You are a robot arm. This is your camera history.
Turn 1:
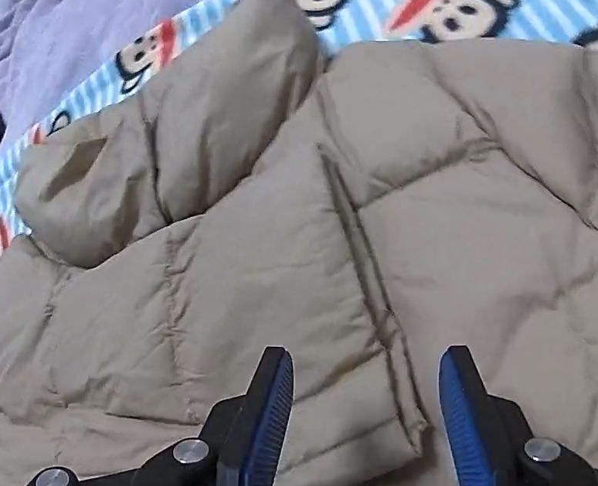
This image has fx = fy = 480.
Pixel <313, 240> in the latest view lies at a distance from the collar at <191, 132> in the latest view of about 10.8cm.
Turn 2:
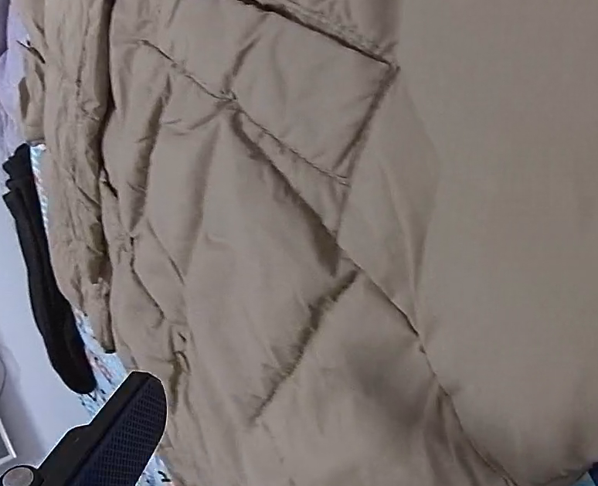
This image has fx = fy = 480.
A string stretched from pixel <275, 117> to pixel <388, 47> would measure 5.1cm.
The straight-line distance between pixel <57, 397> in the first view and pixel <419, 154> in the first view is 25.4cm.
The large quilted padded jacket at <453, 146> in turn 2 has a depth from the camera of 11.6cm.
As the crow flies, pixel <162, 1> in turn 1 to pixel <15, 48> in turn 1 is 41.3cm.
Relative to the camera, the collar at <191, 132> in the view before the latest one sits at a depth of 26.3cm.
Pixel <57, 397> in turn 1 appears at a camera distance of 26.1cm.
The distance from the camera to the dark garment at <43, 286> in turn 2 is 83.8cm.
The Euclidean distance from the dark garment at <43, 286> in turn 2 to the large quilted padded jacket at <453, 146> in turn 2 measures 91.2cm.
